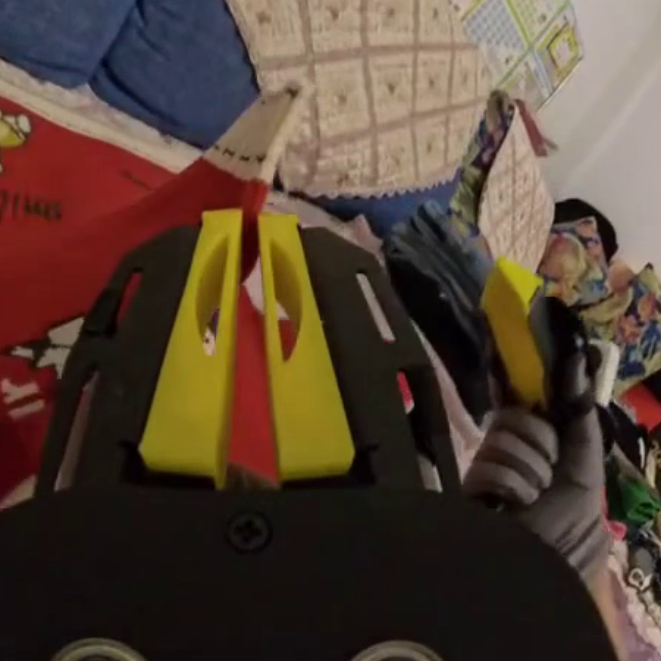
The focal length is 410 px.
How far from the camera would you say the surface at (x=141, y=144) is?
0.533 meters
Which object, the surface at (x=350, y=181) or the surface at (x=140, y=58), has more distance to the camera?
the surface at (x=350, y=181)
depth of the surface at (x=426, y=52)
0.859 meters
